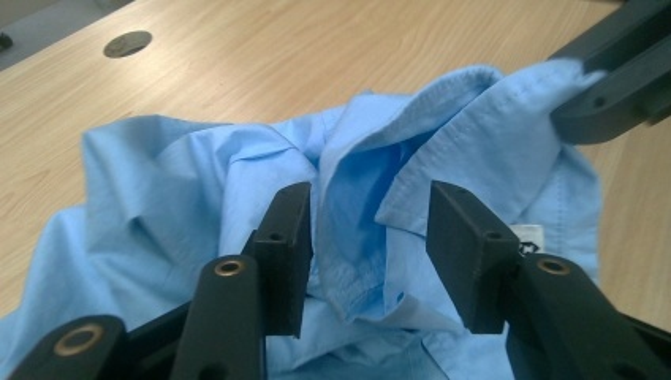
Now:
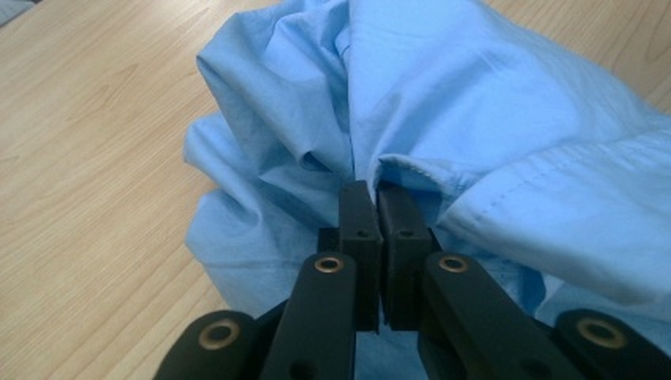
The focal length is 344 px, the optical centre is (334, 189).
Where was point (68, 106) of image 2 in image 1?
out of view
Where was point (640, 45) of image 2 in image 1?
hidden
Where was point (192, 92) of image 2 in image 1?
hidden
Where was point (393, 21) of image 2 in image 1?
[283, 156]
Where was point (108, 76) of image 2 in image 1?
[15, 182]
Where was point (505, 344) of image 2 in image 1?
on the gripper
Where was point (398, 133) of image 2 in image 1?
hidden
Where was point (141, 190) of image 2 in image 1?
hidden
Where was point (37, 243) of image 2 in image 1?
out of view
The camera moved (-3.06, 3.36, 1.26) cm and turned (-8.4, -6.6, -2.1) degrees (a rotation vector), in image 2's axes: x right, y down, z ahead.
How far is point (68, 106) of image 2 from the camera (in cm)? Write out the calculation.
In image 1: out of view, so can't triangulate
Depth by eye ~ 24.4 cm
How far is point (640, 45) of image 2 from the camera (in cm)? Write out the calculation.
In image 1: hidden, so can't triangulate
Depth by eye ~ 17.8 cm
